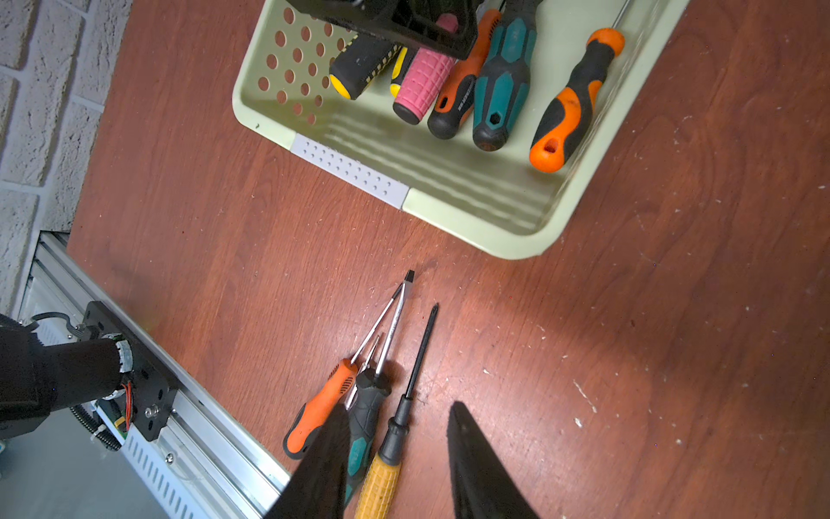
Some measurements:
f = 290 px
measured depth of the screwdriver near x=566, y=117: 16 cm
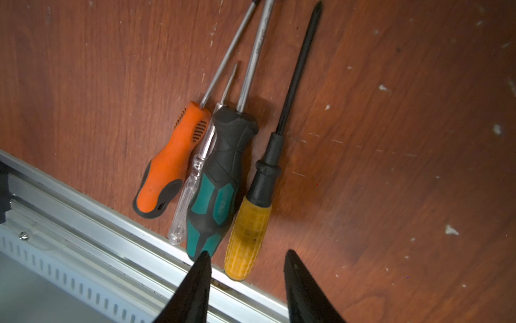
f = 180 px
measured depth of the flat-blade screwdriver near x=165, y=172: 12 cm
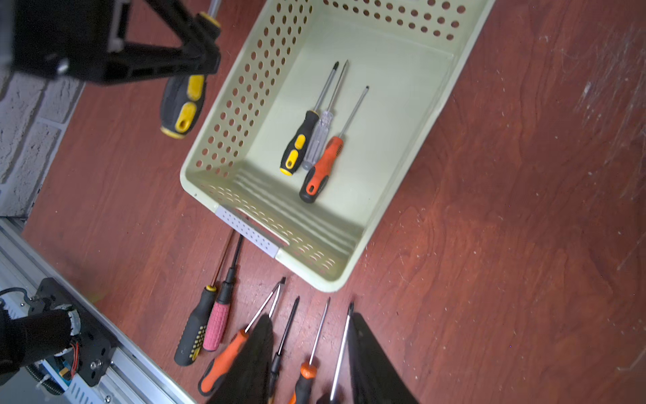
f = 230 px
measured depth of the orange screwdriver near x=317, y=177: 27 cm
